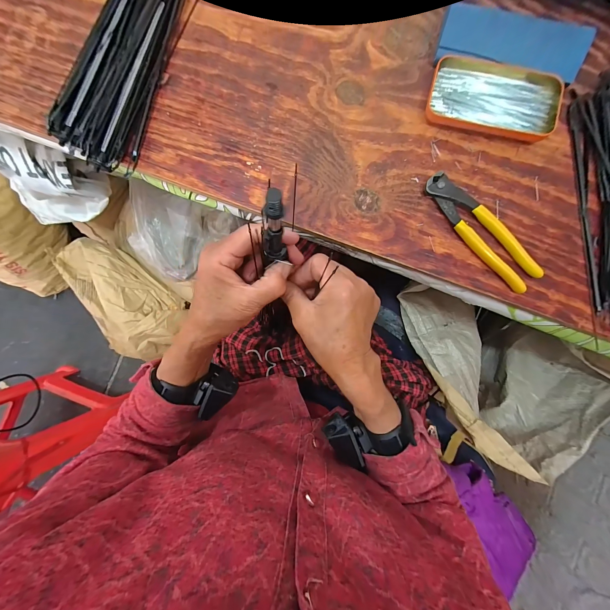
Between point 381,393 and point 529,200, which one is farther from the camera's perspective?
point 529,200

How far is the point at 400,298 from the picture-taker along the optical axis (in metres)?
0.51

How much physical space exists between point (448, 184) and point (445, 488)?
34.1 centimetres

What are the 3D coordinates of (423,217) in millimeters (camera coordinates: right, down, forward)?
(142, -105, 318)

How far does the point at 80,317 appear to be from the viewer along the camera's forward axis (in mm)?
1078

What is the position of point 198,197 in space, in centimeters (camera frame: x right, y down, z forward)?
(-14.4, -14.5, 35.9)

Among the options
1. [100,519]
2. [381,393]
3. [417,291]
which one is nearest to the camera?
[100,519]

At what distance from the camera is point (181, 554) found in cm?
16.3

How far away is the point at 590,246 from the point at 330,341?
331 millimetres

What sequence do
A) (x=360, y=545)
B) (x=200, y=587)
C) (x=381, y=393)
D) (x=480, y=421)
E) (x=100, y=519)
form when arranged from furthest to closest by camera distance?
1. (x=480, y=421)
2. (x=381, y=393)
3. (x=360, y=545)
4. (x=100, y=519)
5. (x=200, y=587)

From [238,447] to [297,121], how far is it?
382 mm

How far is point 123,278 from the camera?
826 millimetres

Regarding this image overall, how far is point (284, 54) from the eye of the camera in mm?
335

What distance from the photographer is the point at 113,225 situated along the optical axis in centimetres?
90.0

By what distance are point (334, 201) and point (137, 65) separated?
0.29 meters

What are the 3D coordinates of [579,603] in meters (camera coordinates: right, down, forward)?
(0.598, 0.652, 0.578)

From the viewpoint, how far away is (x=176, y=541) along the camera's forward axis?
169 mm

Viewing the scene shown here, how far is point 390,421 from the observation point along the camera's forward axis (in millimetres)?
275

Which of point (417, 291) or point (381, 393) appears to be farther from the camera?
point (417, 291)

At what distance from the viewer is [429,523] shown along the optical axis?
0.27 metres

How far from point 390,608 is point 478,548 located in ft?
0.49

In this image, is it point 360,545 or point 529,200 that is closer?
point 360,545

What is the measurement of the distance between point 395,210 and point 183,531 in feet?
1.17
